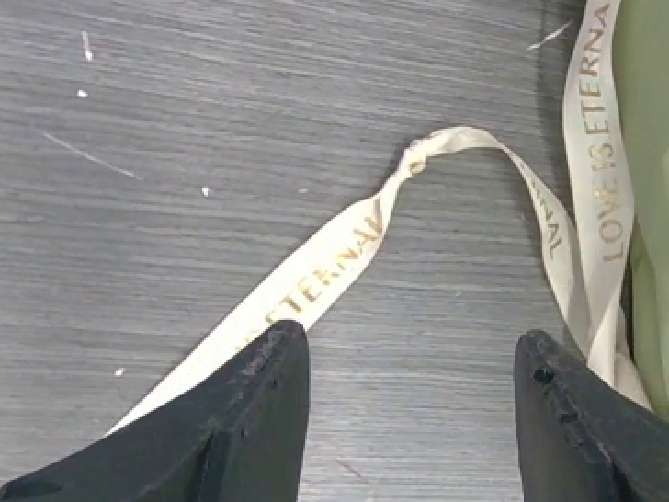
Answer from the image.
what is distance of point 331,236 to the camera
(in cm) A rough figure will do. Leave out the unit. 31
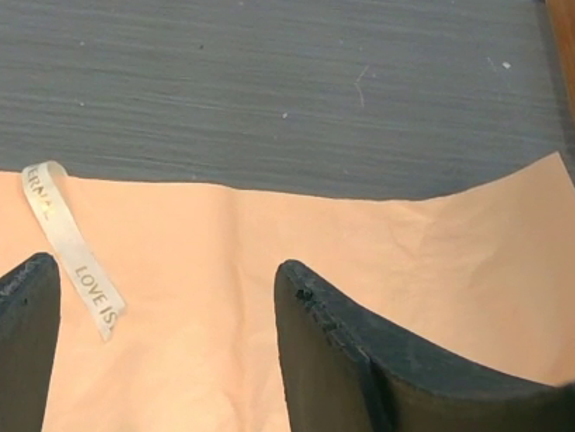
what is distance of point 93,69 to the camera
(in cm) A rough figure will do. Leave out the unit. 53
